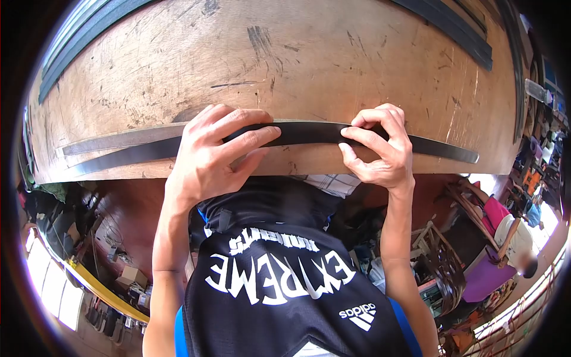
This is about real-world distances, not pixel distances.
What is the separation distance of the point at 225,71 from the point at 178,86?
69 mm

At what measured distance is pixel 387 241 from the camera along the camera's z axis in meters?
0.34

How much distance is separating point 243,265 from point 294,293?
10.8 cm

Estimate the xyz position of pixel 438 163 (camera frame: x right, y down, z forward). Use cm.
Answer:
(29.8, -3.2, 29.6)

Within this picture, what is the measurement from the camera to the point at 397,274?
0.941ft

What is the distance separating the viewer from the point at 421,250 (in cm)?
179.8

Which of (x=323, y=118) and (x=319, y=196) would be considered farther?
(x=319, y=196)

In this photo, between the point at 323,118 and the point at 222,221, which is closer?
the point at 323,118

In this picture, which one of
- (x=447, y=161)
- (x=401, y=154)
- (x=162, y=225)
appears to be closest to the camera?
(x=401, y=154)

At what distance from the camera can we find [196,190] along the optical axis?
18.1 cm

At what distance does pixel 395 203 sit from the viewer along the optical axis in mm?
272

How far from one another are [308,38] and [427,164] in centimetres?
30.6

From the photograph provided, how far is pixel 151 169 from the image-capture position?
9.40 inches

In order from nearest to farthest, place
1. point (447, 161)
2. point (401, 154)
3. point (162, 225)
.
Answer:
1. point (401, 154)
2. point (162, 225)
3. point (447, 161)

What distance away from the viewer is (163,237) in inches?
8.80

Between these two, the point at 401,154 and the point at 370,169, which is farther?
the point at 370,169

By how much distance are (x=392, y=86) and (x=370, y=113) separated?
69mm

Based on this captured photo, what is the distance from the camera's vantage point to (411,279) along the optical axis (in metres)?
0.27

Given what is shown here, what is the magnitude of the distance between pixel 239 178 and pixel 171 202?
102 millimetres

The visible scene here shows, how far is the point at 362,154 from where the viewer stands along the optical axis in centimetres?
26.4

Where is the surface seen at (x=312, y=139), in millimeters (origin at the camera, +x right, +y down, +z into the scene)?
(23, -55, 246)

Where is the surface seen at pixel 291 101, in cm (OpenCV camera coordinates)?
(-0.5, -9.8, 21.5)

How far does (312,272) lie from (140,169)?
0.35m
